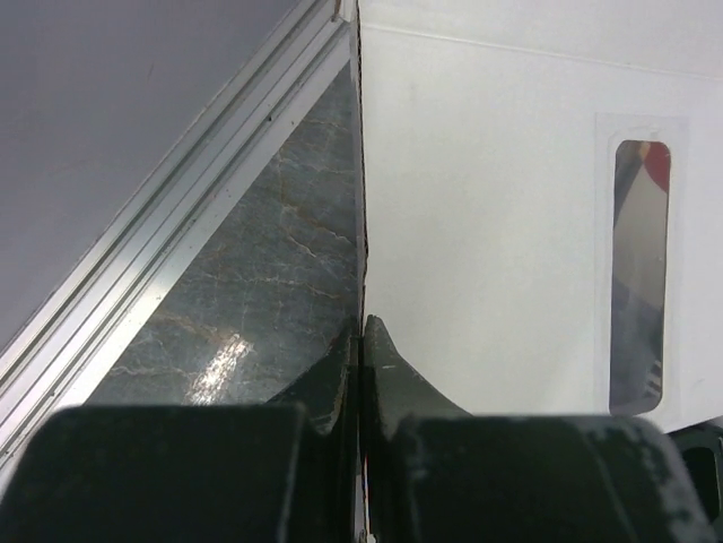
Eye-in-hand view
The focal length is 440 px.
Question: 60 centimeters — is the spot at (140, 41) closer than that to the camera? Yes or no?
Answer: yes

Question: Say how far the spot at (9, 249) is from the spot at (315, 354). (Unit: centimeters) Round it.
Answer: They're about 22 centimeters apart.

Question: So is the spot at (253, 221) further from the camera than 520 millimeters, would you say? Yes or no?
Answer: no

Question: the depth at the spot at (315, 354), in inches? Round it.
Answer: It's about 12 inches away.

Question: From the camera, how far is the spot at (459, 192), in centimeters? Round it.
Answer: I'd say 26 centimeters.

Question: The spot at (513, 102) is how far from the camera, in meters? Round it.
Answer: It's roughly 0.26 meters from the lens.

